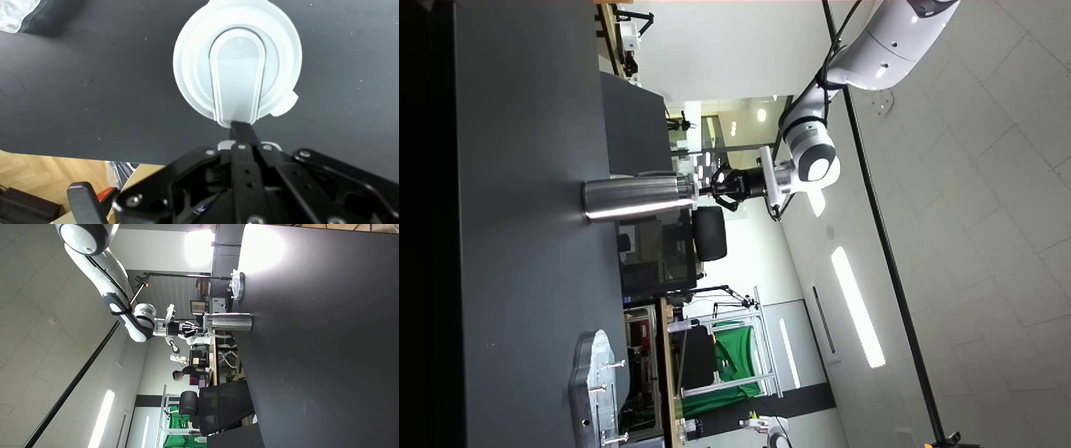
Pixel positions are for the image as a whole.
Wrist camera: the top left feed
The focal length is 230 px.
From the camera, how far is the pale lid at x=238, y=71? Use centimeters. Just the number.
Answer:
15.3
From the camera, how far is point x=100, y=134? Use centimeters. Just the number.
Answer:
46.1
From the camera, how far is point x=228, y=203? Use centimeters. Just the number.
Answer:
8.8
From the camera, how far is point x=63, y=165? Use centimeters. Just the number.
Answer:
147.1
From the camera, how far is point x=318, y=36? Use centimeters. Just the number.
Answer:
36.5
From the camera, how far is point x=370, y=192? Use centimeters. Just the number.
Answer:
9.5
